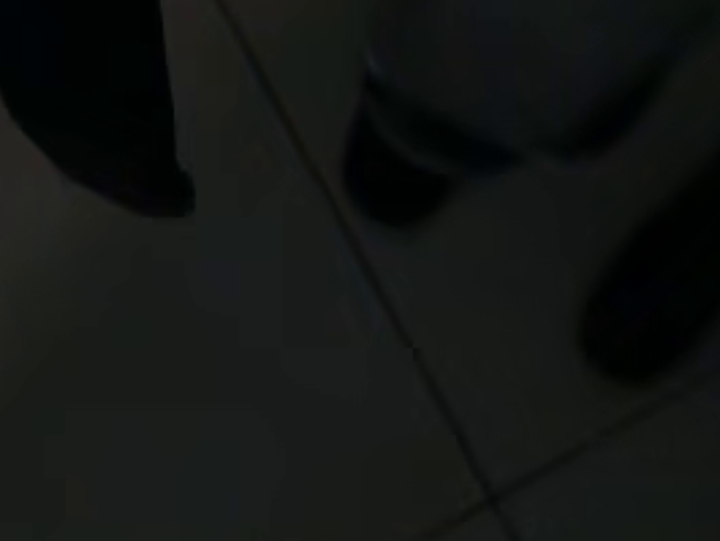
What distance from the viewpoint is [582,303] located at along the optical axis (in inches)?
25.49

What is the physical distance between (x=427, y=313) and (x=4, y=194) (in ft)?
0.851

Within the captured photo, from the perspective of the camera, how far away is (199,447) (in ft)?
2.123

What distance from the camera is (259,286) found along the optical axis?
26.01 inches

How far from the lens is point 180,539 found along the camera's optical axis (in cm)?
64.6

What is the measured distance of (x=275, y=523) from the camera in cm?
64.1

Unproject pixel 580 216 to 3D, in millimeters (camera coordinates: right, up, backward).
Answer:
(130, 32, -644)

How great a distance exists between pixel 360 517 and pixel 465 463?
0.071 metres

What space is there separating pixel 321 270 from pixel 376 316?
0.043m

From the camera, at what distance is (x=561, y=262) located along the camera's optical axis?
0.645 m

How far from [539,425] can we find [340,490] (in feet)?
0.403

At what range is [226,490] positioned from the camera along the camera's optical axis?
25.34 inches

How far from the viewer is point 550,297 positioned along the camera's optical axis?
0.645 m

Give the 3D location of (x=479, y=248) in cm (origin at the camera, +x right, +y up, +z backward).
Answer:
(7.1, 1.3, -65.2)

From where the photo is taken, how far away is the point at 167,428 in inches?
25.60

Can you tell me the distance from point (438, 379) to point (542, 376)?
0.061 m

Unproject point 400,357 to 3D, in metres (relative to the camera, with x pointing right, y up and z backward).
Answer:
(0.024, -0.051, -0.648)
